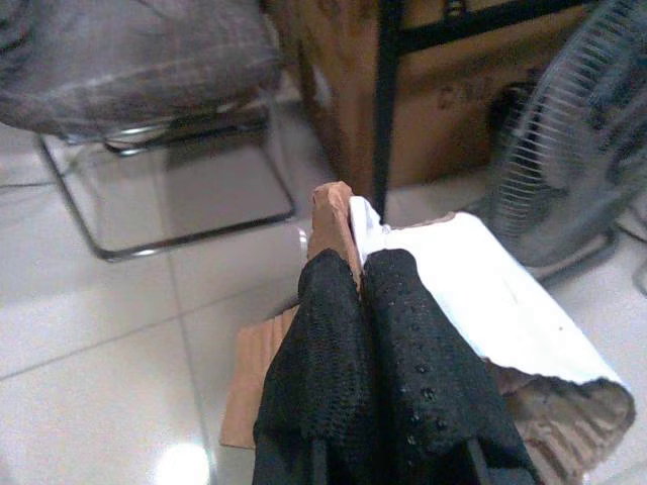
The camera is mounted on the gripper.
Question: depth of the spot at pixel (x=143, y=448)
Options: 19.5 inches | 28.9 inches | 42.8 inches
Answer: 28.9 inches

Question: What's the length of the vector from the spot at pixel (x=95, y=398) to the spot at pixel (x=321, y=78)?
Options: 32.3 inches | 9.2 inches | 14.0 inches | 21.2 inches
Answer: 32.3 inches

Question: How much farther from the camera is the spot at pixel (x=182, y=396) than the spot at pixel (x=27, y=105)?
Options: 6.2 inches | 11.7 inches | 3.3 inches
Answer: 6.2 inches

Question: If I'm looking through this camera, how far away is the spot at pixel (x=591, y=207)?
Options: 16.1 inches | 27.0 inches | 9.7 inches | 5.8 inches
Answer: 27.0 inches

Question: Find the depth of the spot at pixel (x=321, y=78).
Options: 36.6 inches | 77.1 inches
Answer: 36.6 inches

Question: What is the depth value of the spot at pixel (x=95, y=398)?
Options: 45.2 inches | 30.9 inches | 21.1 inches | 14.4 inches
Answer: 30.9 inches

